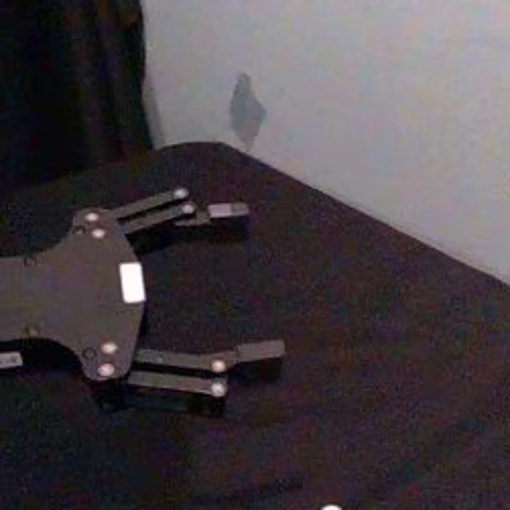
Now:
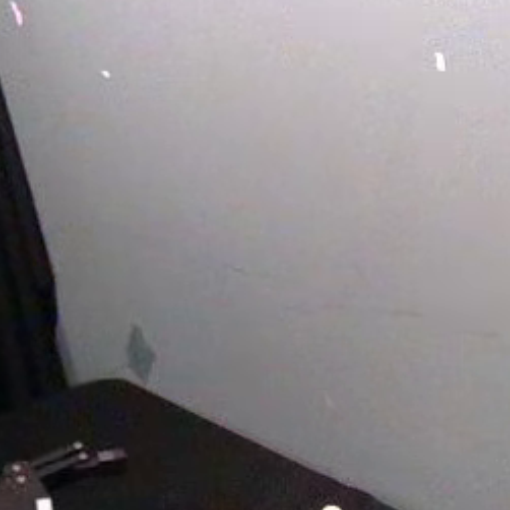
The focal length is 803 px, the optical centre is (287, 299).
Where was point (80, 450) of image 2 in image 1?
[183, 199]
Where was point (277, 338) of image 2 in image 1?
[443, 86]
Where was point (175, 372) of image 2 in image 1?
[289, 135]
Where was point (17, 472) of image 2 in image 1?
[93, 223]
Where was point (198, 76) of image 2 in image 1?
out of view
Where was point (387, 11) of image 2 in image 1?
out of view
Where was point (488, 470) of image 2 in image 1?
out of view
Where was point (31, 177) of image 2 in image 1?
out of view
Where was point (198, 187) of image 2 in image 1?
out of view
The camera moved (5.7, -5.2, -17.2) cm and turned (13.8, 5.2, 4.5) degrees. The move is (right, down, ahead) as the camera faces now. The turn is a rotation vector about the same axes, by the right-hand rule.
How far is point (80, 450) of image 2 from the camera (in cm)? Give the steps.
In image 1: (183, 199)
Lens distortion: small
Corrected for the turn = (183, 199) rotated by (-13.8, -5.2, -4.5) degrees = (107, 405)
Parallax in y = 405 - 450 = -45 px
Pixels from centre = 405 - 299 = 106 px
Depth = (focal length × move down - pixels from centre × move ahead) / parallax = (803 × (-5.2) - 106 × (-17.2)) / (-45) = (-4175.6 - (-1823.2)) / (-45) = -2352.4 / (-45) = 52.3 cm
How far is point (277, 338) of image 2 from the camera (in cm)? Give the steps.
In image 1: (443, 86)
Lens distortion: small
Corrected for the turn = (443, 86) rotated by (-13.8, -5.2, -4.5) degrees = (355, 277)
Parallax in x = 355 - 277 = 78 px
Pixels from centre = 355 - 287 = 68 px
Depth = (focal length × move right - pixels from centre × move ahead) / parallax = (803 × 5.7 - 68 × (-17.2)) / 78 = (4577.1 - (-1169.6)) / 78 = 5746.7 / 78 = 73.7 cm
